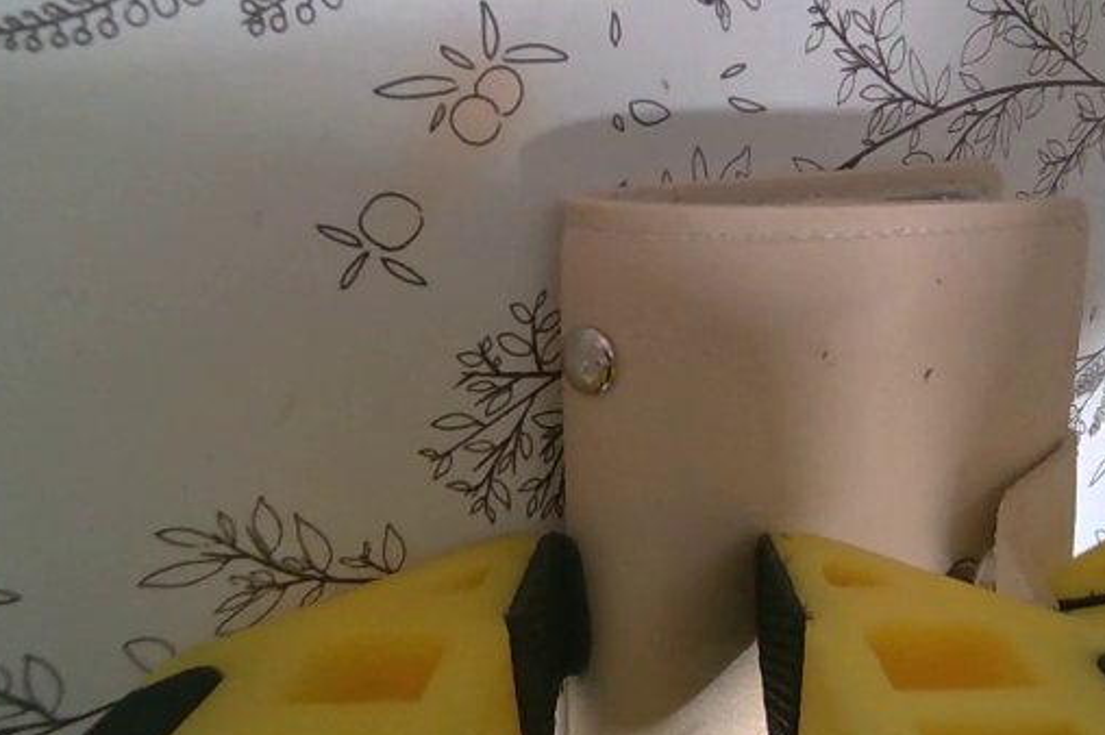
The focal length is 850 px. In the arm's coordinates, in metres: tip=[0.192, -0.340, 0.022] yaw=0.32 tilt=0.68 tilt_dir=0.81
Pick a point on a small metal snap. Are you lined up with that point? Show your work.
Small metal snap: at (592, 362)
Going straight down, the gripper lands at: (656, 570)
Offset right in the picture ≈ -0.009 m
Offset up in the picture ≈ 0.025 m
Picture right, in the arm's axes = (cos(yaw), sin(yaw)) = (cos(0.32), sin(0.32)) = (0.949, 0.315)
Picture up, in the arm's axes = (-sin(yaw), cos(yaw)) = (-0.315, 0.949)
Move = offset right × picture right + offset up × picture up = -0.009 × (0.949, 0.315) + 0.025 × (-0.315, 0.949) = (-0.016, 0.021) m
Target = tip + move = (0.192, -0.340) + (-0.016, 0.021) = (0.176, -0.319) m
Length of the move = √((-0.016)² + 0.021²) = 0.026 m
Lined up (within 0.02 m)? 0.026 ≥ 0.02, so no
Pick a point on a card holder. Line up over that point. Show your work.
Card holder: at (829, 390)
Going straight down, the gripper lands at: (656, 570)
Offset right in the picture ≈ 0.016 m
Offset up in the picture ≈ 0.020 m
Picture right, in the arm's axes = (cos(yaw), sin(yaw)) = (cos(0.32), sin(0.32)) = (0.949, 0.315)
Picture up, in the arm's axes = (-sin(yaw), cos(yaw)) = (-0.315, 0.949)
Move = offset right × picture right + offset up × picture up = 0.016 × (0.949, 0.315) + 0.020 × (-0.315, 0.949) = (0.009, 0.024) m
Target = tip + move = (0.192, -0.340) + (0.009, 0.024) = (0.201, -0.316) m
Length of the move = √(0.009² + 0.024²) = 0.026 m
Lined up to begin with (within 0.02 m)? 0.026 ≥ 0.02, so no
